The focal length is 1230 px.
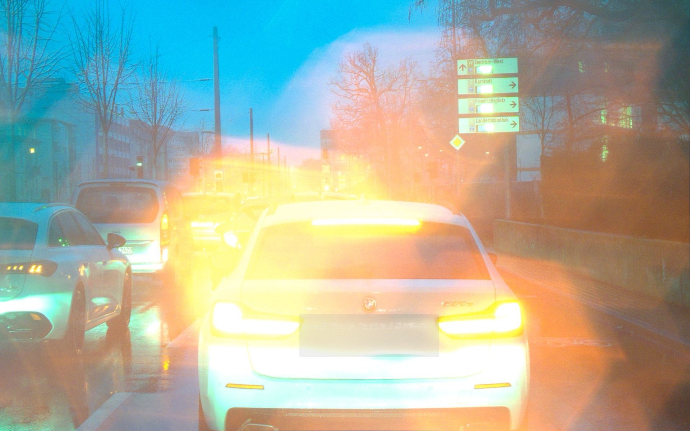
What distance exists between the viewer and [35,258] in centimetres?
1063

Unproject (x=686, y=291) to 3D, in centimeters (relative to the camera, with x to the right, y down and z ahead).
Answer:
(436, 101, 1559)

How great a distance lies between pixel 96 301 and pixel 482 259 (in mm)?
6353

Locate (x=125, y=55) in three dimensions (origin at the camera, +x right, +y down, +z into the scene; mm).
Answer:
(-6087, -4327, 34538)

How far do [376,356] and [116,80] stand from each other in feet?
96.2

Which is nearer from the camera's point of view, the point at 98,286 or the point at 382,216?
the point at 382,216

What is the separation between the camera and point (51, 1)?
79.4 feet

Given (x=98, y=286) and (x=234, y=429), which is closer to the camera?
(x=234, y=429)

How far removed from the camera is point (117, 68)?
34456 millimetres

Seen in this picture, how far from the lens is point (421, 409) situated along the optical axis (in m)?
6.07

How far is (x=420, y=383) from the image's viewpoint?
6.12 m

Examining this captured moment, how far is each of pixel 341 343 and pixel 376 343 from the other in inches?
7.0

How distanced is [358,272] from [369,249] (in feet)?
0.42

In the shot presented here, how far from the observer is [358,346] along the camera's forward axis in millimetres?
6148

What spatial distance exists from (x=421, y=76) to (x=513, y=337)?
30.1m

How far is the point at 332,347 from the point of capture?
241 inches

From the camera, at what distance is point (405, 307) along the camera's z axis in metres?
6.12

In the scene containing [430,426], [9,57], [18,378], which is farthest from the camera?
[9,57]

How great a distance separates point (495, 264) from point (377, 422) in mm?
973

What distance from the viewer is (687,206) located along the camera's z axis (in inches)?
747

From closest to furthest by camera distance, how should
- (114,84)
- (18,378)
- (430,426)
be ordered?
(430,426)
(18,378)
(114,84)

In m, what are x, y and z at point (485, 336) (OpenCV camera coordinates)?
(0.72, 0.62, 6.17)
